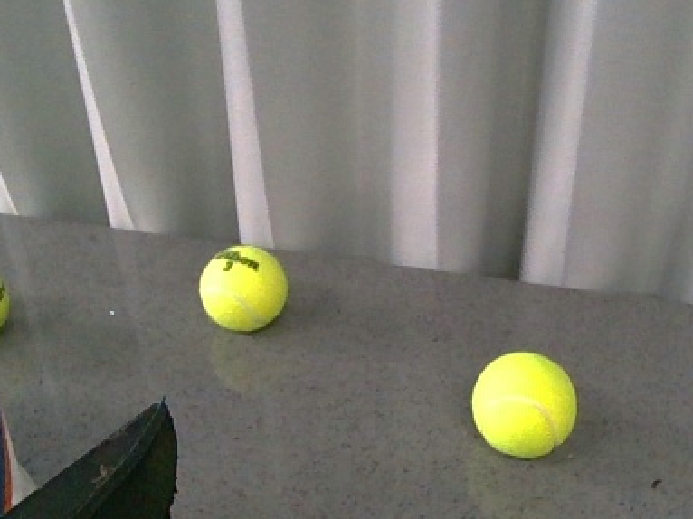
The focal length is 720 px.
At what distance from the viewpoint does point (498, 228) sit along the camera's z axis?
0.669m

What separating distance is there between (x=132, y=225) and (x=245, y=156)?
16.0 cm

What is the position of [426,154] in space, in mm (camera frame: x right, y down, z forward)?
(69, -90, 620)

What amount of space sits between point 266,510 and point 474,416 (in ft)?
0.474

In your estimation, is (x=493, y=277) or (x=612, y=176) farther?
(x=493, y=277)

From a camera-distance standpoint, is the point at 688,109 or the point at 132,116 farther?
the point at 132,116

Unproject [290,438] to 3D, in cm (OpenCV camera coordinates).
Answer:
(-3.7, 12.2, 49.3)

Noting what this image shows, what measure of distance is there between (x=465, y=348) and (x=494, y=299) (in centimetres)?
8.2

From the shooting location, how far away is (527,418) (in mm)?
437

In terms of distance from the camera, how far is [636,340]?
57.9 cm

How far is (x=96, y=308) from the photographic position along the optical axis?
0.638 metres

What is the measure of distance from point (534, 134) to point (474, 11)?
117 millimetres

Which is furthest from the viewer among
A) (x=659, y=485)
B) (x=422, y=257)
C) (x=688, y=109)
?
(x=422, y=257)

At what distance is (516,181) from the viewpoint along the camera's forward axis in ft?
2.115

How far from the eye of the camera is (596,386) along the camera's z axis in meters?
0.530

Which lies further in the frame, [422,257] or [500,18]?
[422,257]

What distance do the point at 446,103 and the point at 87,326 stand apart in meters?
0.348

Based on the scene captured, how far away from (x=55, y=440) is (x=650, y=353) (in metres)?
0.448

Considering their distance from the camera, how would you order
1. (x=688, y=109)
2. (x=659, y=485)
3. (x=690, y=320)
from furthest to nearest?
(x=690, y=320)
(x=688, y=109)
(x=659, y=485)

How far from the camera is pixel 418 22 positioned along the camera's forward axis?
1.862ft

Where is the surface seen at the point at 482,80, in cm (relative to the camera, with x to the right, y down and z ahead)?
(11.2, -14.7, 58.5)

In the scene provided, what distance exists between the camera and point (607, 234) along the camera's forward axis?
62.0cm

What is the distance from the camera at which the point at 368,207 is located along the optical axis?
2.292 feet
